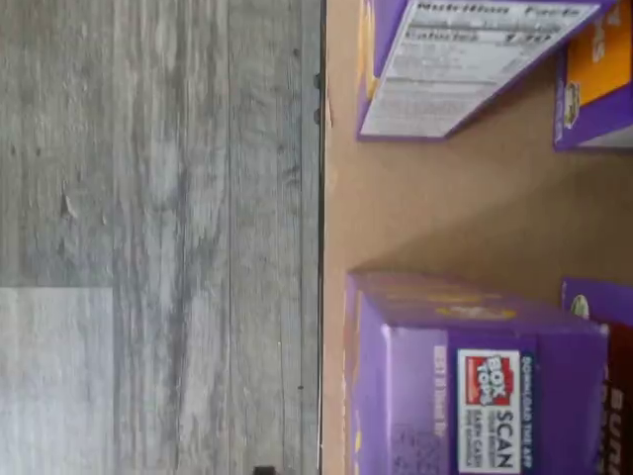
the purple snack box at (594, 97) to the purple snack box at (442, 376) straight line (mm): 200
